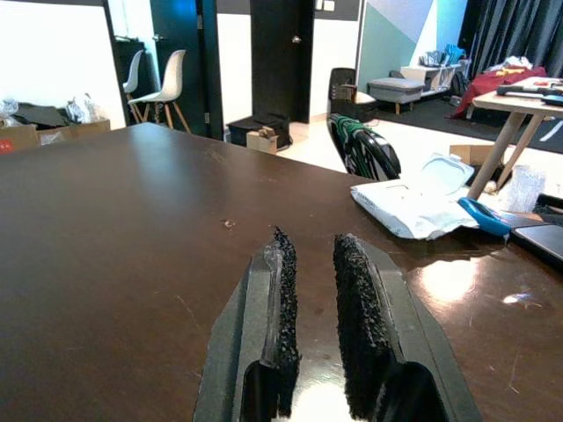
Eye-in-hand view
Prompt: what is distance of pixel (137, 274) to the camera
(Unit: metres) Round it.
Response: 0.36 m

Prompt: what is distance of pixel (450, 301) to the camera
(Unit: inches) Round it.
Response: 13 in

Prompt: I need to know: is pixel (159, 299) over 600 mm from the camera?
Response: No

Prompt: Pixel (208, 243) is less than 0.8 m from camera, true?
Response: Yes

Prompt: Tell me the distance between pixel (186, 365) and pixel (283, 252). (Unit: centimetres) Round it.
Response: 21 cm

